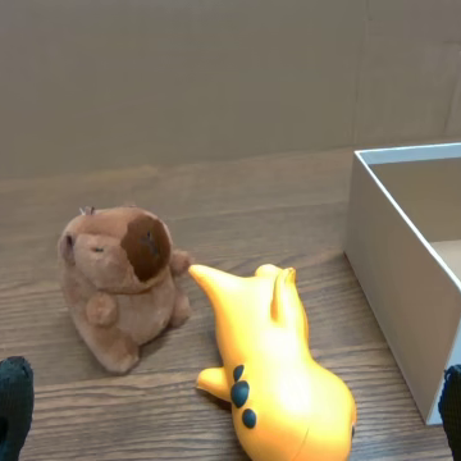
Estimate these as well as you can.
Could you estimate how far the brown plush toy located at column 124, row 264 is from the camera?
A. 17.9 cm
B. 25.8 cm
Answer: B. 25.8 cm
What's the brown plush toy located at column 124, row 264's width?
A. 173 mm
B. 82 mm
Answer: B. 82 mm
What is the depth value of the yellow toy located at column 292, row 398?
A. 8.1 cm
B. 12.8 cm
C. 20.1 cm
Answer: C. 20.1 cm
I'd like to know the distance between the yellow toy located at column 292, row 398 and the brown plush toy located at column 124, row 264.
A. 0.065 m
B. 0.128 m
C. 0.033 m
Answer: B. 0.128 m
